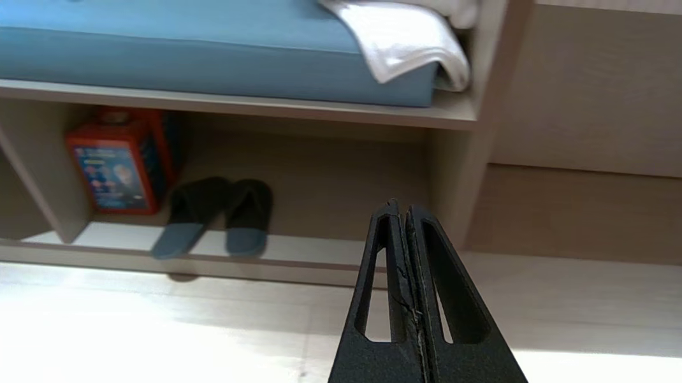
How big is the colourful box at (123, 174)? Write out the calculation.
True size ~ 20.5 cm
Opposite edges: (102, 123), (140, 213)
Size in pixels = sqrt((140 - 102)**2 + (213 - 123)**2) = 98 px
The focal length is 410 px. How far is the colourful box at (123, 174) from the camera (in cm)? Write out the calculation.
Depth = focal length * true size / size in pixels = 410 * 20.5 / 98 = 85.8 cm
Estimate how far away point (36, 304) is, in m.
0.839
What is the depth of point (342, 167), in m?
1.102
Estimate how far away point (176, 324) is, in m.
0.826
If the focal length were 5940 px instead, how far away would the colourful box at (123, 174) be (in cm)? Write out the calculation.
Depth = focal length * true size / size in pixels = 5940 * 20.5 / 98 = 1242.6 cm
